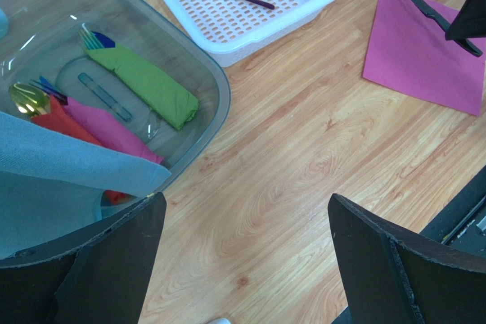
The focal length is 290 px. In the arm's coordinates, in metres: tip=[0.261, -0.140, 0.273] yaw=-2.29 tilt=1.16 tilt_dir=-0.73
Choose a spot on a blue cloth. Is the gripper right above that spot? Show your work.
Blue cloth: at (34, 174)
Where the gripper would land: (240, 232)
Error right in the picture ≈ -0.115 m
Error up in the picture ≈ 0.013 m
Picture right, in the arm's axes = (cos(yaw), sin(yaw)) = (cos(-2.29), sin(-2.29)) = (-0.659, -0.752)
Picture up, in the arm's axes = (-sin(yaw), cos(yaw)) = (0.752, -0.659)
Move = error right × picture right + error up × picture up = -0.115 × (-0.659, -0.752) + 0.013 × (0.752, -0.659) = (0.086, 0.078) m
New position = tip + move = (0.261, -0.140) + (0.086, 0.078) = (0.347, -0.062) m
Distance to move = √(0.086² + 0.078²) = 0.116 m
Lined up (within 0.02 m)? 0.116 ≥ 0.02, so no
